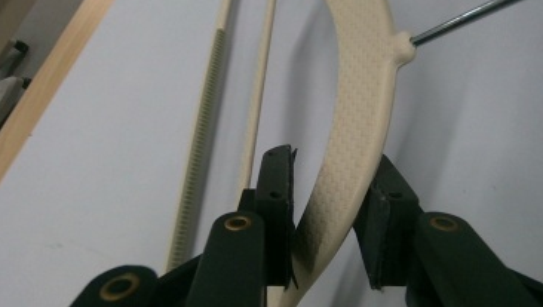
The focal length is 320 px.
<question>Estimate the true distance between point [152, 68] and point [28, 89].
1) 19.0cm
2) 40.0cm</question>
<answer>1) 19.0cm</answer>
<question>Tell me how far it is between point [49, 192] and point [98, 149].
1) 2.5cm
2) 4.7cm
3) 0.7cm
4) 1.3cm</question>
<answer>2) 4.7cm</answer>
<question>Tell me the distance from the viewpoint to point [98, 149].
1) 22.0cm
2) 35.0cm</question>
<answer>1) 22.0cm</answer>
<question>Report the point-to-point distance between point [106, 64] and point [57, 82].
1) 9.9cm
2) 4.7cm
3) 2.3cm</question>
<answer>1) 9.9cm</answer>
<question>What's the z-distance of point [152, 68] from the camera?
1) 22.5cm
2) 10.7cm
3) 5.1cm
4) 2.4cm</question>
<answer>1) 22.5cm</answer>
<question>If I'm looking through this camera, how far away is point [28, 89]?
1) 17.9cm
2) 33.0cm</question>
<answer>2) 33.0cm</answer>
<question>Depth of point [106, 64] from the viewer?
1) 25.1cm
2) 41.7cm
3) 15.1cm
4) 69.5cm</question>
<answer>1) 25.1cm</answer>
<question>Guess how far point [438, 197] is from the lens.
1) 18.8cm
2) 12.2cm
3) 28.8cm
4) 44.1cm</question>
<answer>2) 12.2cm</answer>
